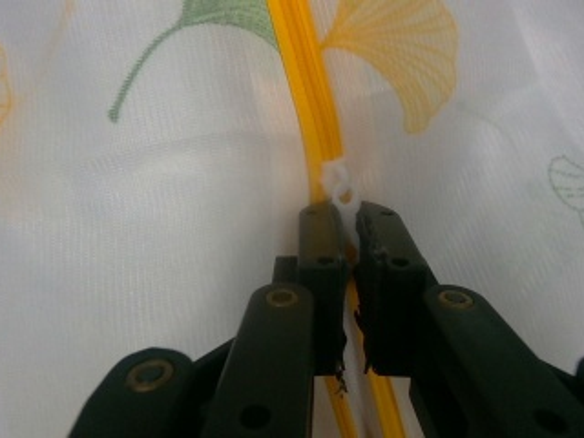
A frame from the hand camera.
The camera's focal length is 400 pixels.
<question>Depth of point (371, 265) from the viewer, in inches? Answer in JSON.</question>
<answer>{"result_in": 3.1}</answer>
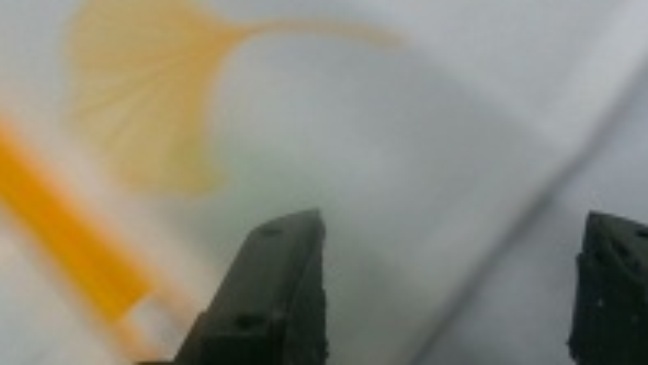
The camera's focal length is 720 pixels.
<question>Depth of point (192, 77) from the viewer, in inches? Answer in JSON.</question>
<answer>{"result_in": 5.9}</answer>
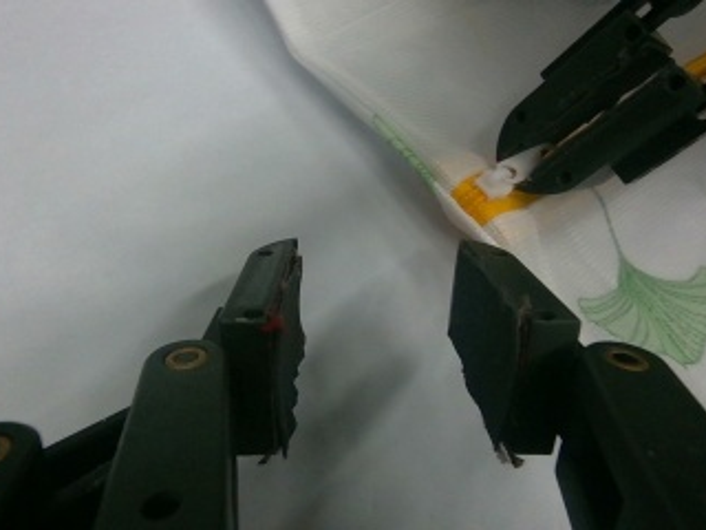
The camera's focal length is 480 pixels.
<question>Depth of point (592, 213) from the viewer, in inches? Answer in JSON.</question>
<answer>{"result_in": 6.3}</answer>
